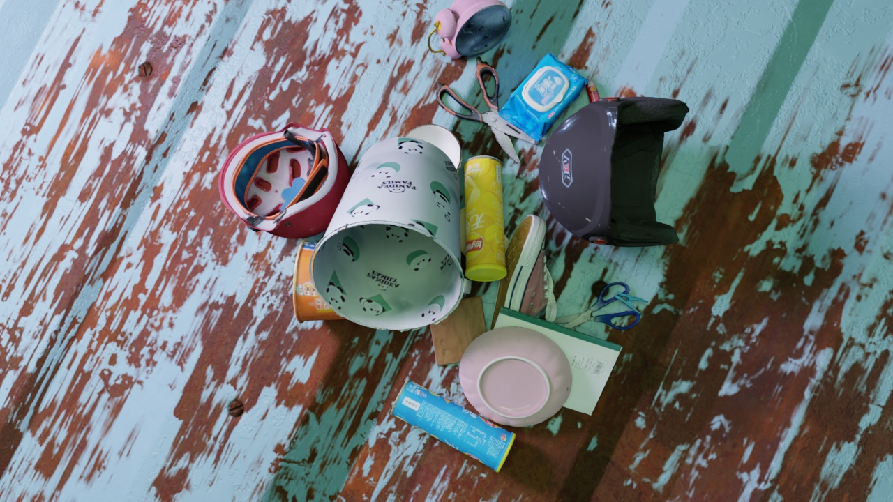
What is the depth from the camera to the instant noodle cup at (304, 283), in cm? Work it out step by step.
Edge pixels: (303, 239), (332, 320)
True span across the view ≈ 15.2 cm
Span in the image = √((332 - 303)² + (320 - 239)²) = 86 px
Focal length ≈ 640 px
Depth = focal length × true span / span in the image = 640 × 15.2 / 86 = 113.1 cm
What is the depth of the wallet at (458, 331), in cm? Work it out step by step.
Edge pixels: (480, 296), (437, 365)
True span across the view ≈ 14.5 cm
Span in the image = √((480 - 437)² + (365 - 296)²) = 81 px
Depth = focal length × true span / span in the image = 640 × 14.5 / 81 = 114.6 cm
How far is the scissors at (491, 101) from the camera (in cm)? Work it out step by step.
Edge pixels: (436, 98), (520, 160)
True span across the view ≈ 19.3 cm
Span in the image = √((520 - 436)² + (160 - 98)²) = 104 px
Depth = focal length × true span / span in the image = 640 × 19.3 / 104 = 118.8 cm
